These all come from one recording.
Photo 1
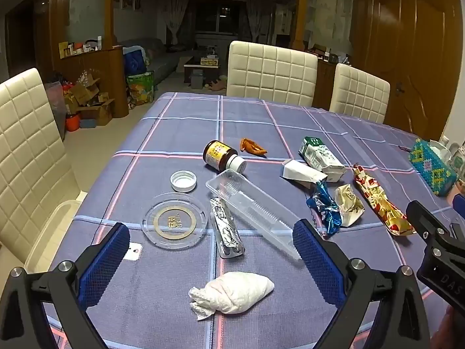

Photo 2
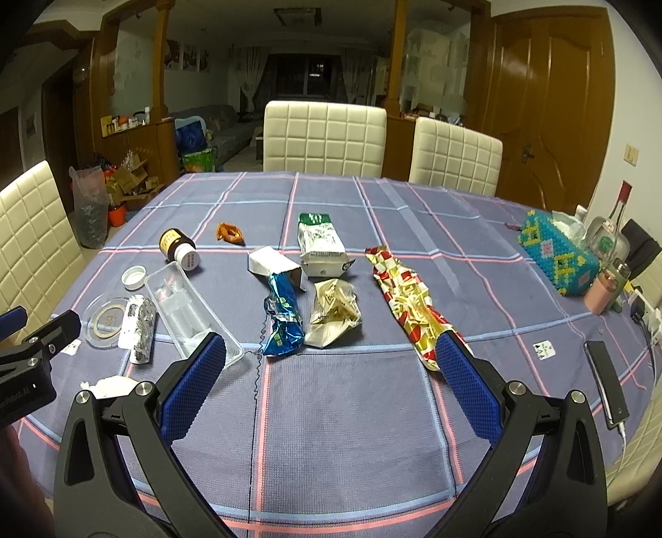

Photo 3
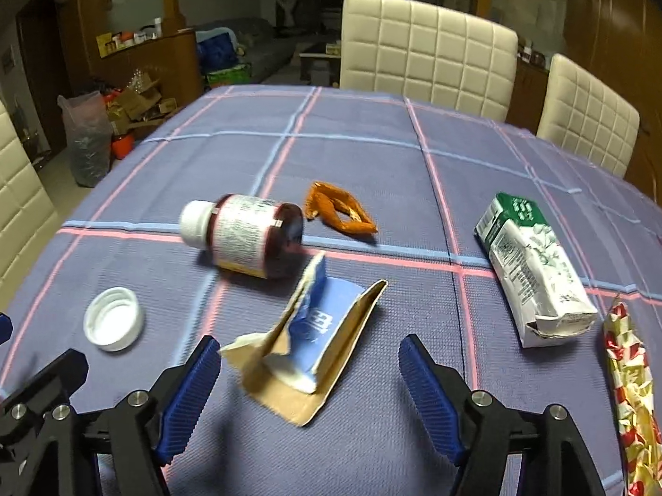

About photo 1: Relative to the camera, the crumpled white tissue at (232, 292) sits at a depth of 0.165m.
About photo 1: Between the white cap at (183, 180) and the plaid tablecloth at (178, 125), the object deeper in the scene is the plaid tablecloth.
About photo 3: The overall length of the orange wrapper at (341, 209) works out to 0.054m.
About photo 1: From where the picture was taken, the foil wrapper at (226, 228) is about 0.228m away.
